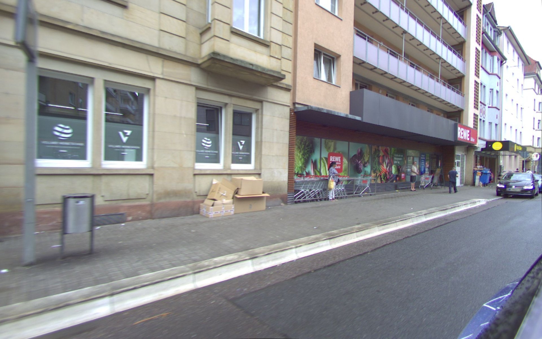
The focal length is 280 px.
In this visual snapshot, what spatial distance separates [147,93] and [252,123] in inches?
131

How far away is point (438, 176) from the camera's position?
20099 mm

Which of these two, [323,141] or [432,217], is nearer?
[432,217]

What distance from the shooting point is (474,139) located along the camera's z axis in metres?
20.7

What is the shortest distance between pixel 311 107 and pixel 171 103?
455 cm

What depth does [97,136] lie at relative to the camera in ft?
19.9

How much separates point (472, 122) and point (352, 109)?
55.1 feet

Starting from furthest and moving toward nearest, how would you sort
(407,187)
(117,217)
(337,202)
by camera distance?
(407,187) > (337,202) > (117,217)

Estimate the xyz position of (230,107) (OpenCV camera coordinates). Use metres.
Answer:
(-1.09, -1.65, 8.24)

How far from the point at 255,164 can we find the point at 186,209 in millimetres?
2738

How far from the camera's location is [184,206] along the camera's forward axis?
7260mm

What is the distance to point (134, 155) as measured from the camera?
6.84 metres

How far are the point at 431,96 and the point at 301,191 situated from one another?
13.5 m

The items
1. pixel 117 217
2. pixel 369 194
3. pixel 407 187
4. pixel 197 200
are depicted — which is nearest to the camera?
pixel 117 217

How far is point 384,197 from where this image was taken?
12660 millimetres

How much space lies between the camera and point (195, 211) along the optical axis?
755 cm

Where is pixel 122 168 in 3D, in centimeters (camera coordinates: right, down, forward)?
(-326, 5, 632)

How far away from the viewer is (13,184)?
5.16 metres

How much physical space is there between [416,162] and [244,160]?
529 inches

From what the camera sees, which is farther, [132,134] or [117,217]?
[132,134]

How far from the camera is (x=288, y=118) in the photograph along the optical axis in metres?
9.64

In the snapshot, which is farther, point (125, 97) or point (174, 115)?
point (125, 97)

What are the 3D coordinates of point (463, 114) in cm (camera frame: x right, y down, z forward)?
(1579, -401, 2262)
